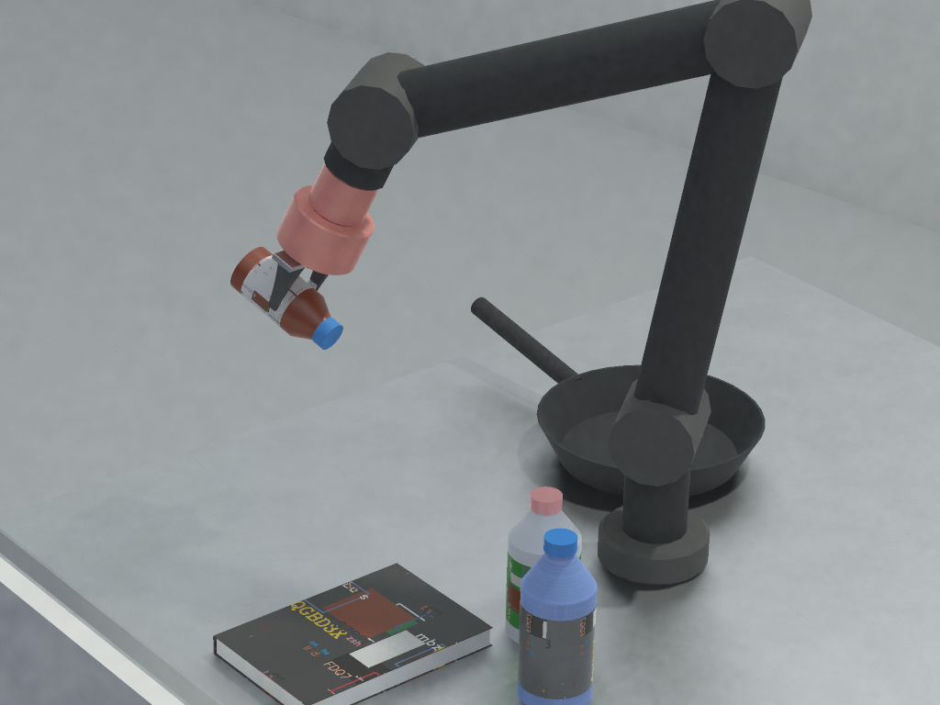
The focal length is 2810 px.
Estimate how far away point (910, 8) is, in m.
5.400
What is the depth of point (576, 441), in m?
2.990
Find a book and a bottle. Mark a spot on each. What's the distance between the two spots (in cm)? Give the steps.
Book: at (352, 640), depth: about 260.2 cm
Bottle: at (296, 305), depth: about 273.2 cm
Offset across the image: about 31.8 cm
Depth offset = 273.2 - 260.2 = 13.0 cm
Straight-line distance = sqrt(offset across the image^2 + depth offset^2) = sqrt(31.8^2 + 13.0^2) = 34.4 cm
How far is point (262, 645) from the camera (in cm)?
259.0
